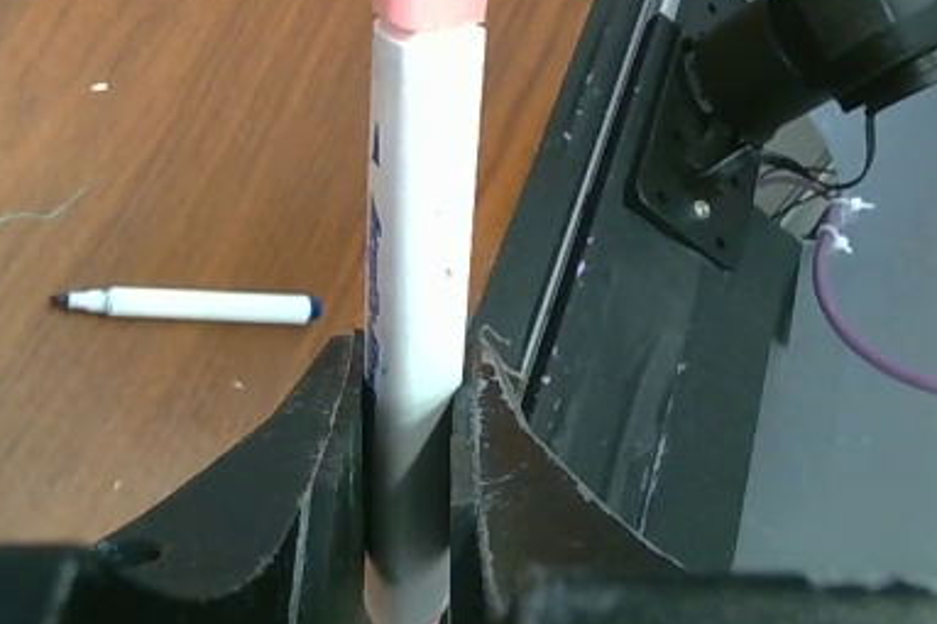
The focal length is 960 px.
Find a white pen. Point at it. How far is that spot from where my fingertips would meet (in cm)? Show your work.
Where the fingertips would meet: pixel (412, 363), depth ~ 14.8 cm
White pen: pixel (111, 302), depth ~ 29.2 cm
Forward = object depth - fingertip depth = 29.2 - 14.8 = 14.4 cm
Right of the fingertips ~ -10.1 cm
Down from the fingertips ~ 0.5 cm
Distance = sqrt(forward**2 + right**2 + down**2) = sqrt(14.4**2 + (-10.1)**2 + 0.5**2) = 17.6 cm
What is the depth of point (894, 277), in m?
0.544
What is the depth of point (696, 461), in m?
0.406
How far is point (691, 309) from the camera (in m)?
0.440
